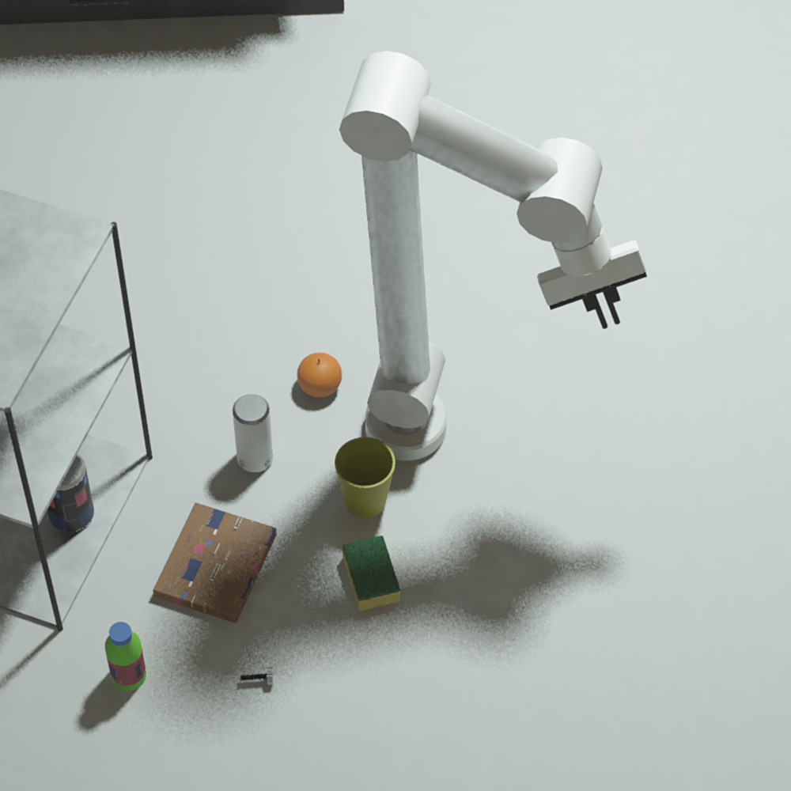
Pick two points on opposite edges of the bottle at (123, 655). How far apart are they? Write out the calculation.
Physical size ≈ 4.9 cm
Opposite edges: (107, 659), (142, 652)
Size in the image = √((142 - 107)² + (659 - 652)²) = 36 px
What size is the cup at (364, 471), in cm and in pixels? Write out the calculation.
Physical size ≈ 11.9 cm
Opposite edges: (364, 437), (364, 517)
Size in the image = 517 - 437 = 80 px
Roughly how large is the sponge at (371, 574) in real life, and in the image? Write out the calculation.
Physical size ≈ 9.8 cm
Opposite edges: (361, 540), (381, 605)
Size in the image = √((381 - 361)² + (605 - 540)²) = 68 px
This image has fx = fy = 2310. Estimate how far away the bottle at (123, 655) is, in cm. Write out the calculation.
Distance = focal length · physical size / size in the image = 2310 · 4.9 / 36 = 314.4 cm
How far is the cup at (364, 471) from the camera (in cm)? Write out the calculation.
Distance = focal length · physical size / size in the image = 2310 · 11.9 / 80 = 343.6 cm
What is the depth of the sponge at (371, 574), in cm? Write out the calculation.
Distance = focal length · physical size / size in the image = 2310 · 9.8 / 68 = 332.9 cm
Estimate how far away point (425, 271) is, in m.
3.585
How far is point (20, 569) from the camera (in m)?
3.272
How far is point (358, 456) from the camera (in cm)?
331.4
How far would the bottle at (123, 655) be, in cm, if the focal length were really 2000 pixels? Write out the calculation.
Distance = focal length · physical size / size in the image = 2000 · 4.9 / 36 = 272.2 cm
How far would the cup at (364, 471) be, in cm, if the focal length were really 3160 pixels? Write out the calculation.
Distance = focal length · physical size / size in the image = 3160 · 11.9 / 80 = 470.1 cm
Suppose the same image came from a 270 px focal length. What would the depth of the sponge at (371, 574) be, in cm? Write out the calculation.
Distance = focal length · physical size / size in the image = 270 · 9.8 / 68 = 38.9 cm
